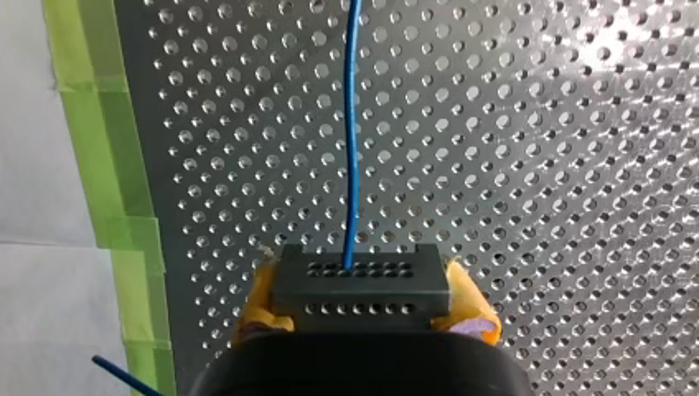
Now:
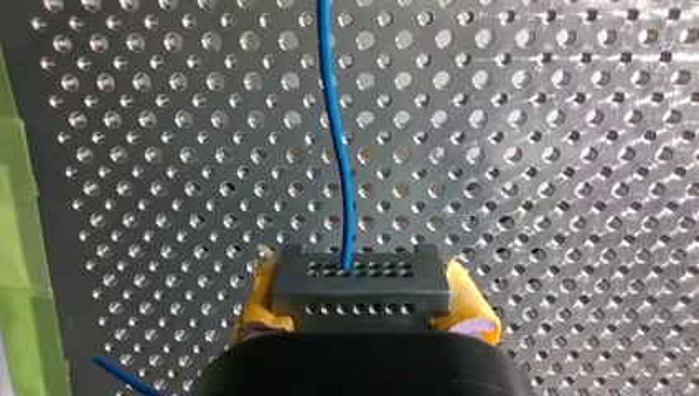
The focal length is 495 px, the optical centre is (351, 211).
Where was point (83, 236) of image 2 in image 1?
[198, 301]
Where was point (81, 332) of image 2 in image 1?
[192, 375]
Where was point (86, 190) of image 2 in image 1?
[202, 267]
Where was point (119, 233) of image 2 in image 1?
[225, 298]
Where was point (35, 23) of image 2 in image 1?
[171, 151]
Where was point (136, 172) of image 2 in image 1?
[240, 253]
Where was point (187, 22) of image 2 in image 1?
[282, 147]
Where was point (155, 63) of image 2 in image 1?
[258, 175]
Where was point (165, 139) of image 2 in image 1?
[263, 228]
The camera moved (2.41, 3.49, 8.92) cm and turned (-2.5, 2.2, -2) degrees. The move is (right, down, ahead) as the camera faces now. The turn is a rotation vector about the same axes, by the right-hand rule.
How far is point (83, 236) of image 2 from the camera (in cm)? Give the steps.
Match in image 1: (198, 301)
Lens distortion: small
Without the rotation = (198, 301) rotated by (2.5, -2.2, 2) degrees = (175, 274)
Shift in x = 175 − 83 = 92 px
Pixels from centre = 175 − 351 = -176 px
Depth = (focal length × move right − pixels from centre × move ahead) / shift = (495 × 2.41 − (-176) × 8.92) / 92 = (1192.95 − (-1569.92)) / 92 = 2762.87 / 92 = 30.0 cm
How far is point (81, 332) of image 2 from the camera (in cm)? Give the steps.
Match in image 1: (192, 375)
Lens distortion: small
Without the rotation = (192, 375) rotated by (2.5, -2.2, 2) degrees = (168, 347)
Shift in x = 168 − 81 = 87 px
Pixels from centre = 168 − 351 = -183 px
Depth = (focal length × move right − pixels from centre × move ahead) / shift = (495 × 2.41 − (-183) × 8.92) / 87 = (1192.95 − (-1632.36)) / 87 = 2825.31 / 87 = 32.5 cm
